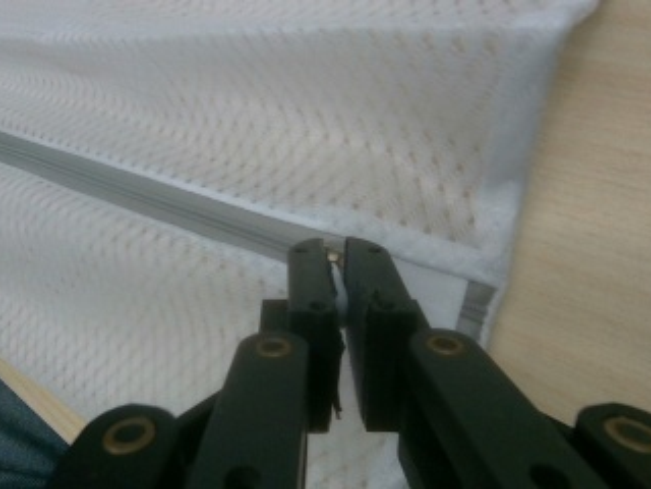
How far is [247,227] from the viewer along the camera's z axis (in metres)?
0.168

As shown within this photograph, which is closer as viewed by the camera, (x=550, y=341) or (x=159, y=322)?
(x=550, y=341)

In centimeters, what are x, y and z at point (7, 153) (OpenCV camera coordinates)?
(-17.3, -4.9, 22.7)

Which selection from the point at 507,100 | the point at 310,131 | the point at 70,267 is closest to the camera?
the point at 507,100

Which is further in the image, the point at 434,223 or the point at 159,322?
the point at 159,322

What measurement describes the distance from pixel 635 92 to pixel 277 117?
0.112m

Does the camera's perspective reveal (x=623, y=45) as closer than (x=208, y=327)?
Yes

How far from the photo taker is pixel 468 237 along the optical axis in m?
0.122

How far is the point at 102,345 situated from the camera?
185 millimetres

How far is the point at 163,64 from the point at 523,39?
0.147 meters

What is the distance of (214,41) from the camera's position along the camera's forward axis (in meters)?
0.179

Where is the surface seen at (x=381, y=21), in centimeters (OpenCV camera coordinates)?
(1.8, -7.3, 14.6)

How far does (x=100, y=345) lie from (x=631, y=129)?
204 mm

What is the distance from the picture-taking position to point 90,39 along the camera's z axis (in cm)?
20.9

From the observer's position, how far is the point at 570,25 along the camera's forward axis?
0.129m

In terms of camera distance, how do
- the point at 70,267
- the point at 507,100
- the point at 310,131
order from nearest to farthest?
the point at 507,100
the point at 310,131
the point at 70,267

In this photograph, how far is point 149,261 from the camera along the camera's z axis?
0.177 m

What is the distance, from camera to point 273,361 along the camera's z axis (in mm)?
67

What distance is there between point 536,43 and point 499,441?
9.9cm

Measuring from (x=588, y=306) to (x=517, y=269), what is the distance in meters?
0.020

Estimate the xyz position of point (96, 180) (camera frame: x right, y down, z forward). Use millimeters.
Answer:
(-108, -30, 201)

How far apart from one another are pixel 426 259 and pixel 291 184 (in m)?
0.061

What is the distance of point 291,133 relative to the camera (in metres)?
0.168
